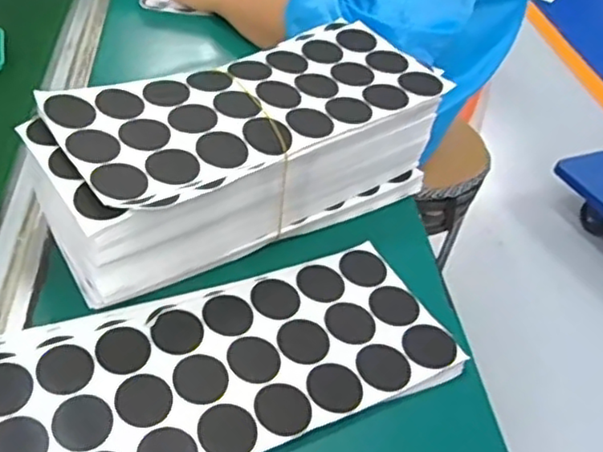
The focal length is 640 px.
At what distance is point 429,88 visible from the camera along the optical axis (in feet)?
1.672

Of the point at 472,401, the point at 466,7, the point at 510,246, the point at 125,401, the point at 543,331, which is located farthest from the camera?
the point at 510,246

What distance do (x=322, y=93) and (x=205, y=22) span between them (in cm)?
32.4

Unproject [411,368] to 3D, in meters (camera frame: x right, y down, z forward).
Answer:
(0.068, 0.091, 0.431)

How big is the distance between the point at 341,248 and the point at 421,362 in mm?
108

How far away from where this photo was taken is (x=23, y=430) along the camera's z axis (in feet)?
1.146

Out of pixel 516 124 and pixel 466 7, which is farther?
pixel 516 124

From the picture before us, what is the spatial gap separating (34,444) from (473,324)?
1.221 m

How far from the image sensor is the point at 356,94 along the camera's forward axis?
1.628 feet

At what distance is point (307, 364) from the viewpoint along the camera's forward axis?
0.420 meters

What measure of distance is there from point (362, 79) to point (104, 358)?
28.9 centimetres

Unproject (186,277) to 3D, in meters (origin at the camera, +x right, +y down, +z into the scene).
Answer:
(-0.083, 0.036, 0.452)

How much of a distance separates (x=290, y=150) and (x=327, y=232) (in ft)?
0.315

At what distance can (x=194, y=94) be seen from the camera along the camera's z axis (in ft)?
1.493

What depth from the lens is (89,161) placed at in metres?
0.378

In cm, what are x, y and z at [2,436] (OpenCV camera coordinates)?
(-16.8, 11.8, 34.5)

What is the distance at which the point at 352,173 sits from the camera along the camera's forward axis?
50.3 cm

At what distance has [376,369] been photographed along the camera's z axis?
42.7 cm

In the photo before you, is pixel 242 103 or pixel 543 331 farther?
pixel 543 331

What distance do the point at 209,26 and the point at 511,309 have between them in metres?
1.029

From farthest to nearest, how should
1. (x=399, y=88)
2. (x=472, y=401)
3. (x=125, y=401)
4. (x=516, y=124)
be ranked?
(x=516, y=124)
(x=399, y=88)
(x=472, y=401)
(x=125, y=401)

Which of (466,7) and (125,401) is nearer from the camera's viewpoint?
(125,401)

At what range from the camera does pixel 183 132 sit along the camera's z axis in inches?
16.50
